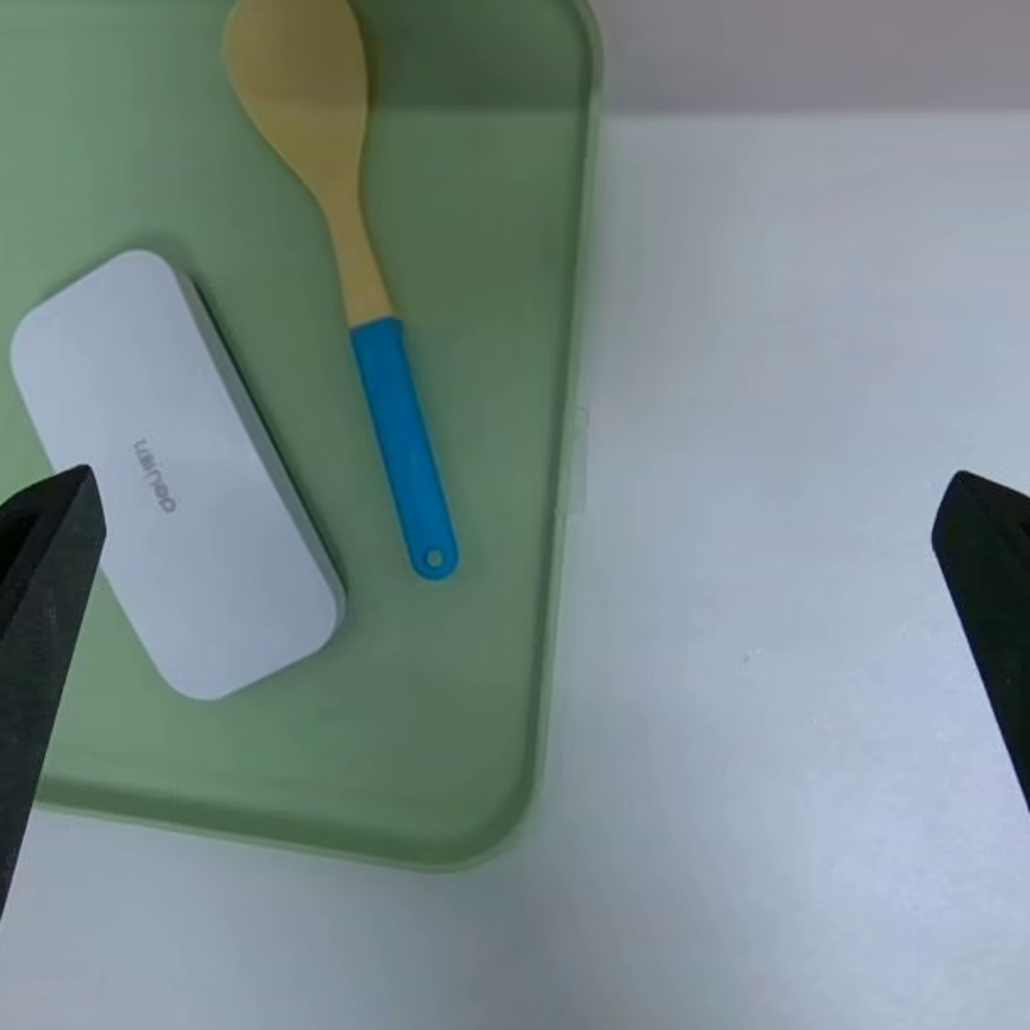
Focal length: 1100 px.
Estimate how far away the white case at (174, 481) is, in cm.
32.8
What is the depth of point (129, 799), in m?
0.37
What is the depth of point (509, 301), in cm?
32.5
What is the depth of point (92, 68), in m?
0.35
